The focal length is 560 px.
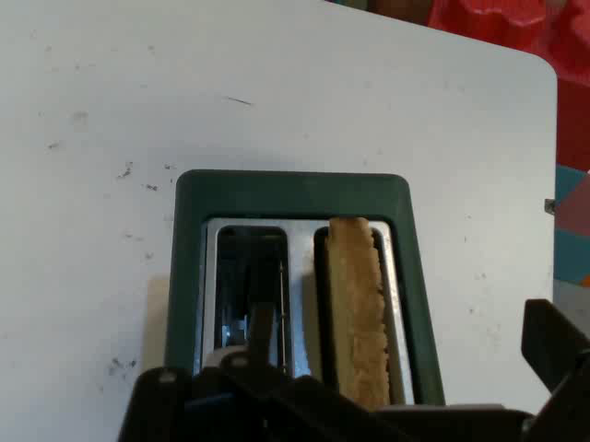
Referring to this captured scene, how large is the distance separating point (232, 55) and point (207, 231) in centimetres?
32.8

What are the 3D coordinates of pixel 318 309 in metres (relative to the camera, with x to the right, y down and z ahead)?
(0.011, 0.043, 0.268)

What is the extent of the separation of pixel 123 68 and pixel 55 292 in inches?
9.08

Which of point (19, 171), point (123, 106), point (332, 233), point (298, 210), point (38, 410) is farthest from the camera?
point (123, 106)

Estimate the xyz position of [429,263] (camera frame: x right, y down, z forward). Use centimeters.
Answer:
(11.0, 3.6, 46.1)

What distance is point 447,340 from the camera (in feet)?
1.407

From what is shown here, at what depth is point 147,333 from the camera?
16.09 inches

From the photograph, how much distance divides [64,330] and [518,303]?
13.70 inches

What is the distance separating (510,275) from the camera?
462 mm

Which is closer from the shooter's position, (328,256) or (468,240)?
(328,256)

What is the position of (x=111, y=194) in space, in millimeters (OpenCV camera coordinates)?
(-153, -21, 464)

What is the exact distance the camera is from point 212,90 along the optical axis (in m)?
0.532

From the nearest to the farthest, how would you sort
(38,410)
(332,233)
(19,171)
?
1. (332,233)
2. (38,410)
3. (19,171)

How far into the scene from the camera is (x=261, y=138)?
50.9cm

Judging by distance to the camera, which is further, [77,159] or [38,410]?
[77,159]

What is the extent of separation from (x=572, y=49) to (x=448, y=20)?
0.503 ft

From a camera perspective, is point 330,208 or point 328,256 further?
point 330,208

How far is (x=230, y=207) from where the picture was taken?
28.3 centimetres

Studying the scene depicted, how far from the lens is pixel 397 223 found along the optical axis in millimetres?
288

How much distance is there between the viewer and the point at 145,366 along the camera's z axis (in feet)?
1.303

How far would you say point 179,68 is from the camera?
0.542 meters

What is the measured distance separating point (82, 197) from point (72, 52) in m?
0.168

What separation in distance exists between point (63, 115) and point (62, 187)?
0.077 m
